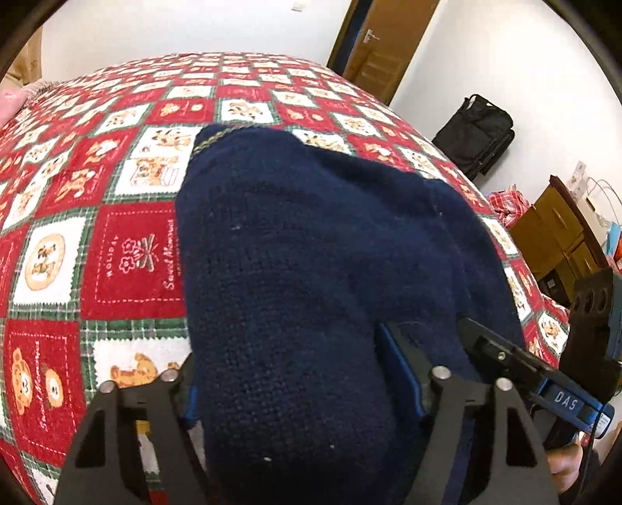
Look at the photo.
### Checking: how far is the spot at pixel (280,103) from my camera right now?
28.6 cm

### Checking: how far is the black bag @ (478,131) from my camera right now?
128.2 cm

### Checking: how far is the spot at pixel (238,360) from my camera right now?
6.1 cm

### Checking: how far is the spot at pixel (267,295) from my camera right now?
7.3 cm

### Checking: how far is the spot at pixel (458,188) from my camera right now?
30.5 cm

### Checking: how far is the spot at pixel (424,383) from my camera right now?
6.4 cm

